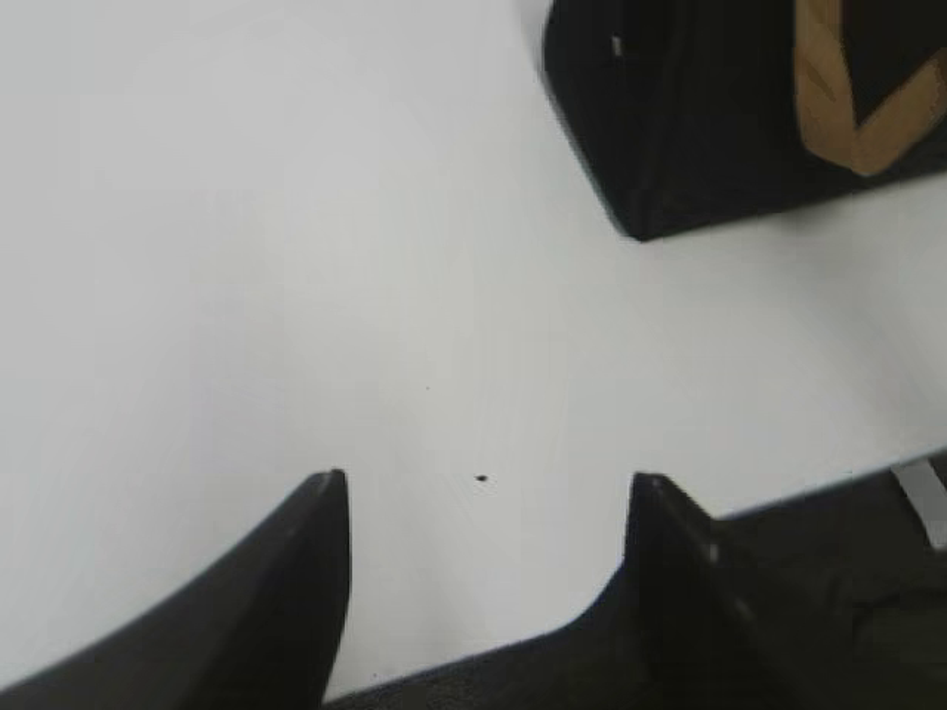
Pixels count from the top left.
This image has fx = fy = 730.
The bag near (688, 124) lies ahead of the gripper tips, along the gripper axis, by 11.0in.
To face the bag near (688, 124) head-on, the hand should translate 4.1in to the right and 1.5in up.
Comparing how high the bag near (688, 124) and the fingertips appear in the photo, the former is higher.
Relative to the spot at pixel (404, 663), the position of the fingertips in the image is higher.
